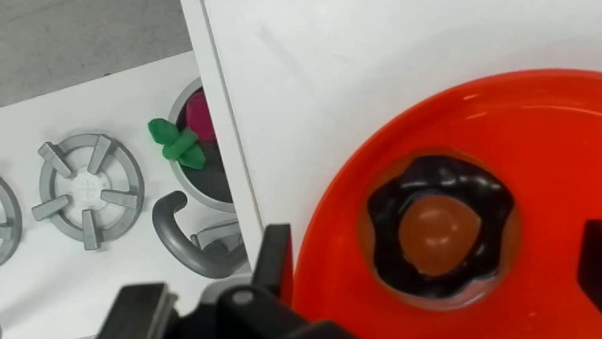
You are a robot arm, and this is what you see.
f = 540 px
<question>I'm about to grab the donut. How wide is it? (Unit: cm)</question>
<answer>The span of the donut from edge to edge is 6.2 centimeters.</answer>
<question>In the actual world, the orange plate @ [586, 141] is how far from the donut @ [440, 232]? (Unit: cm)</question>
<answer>Taking depth into account, the orange plate and the donut are 6.4 centimeters apart.</answer>
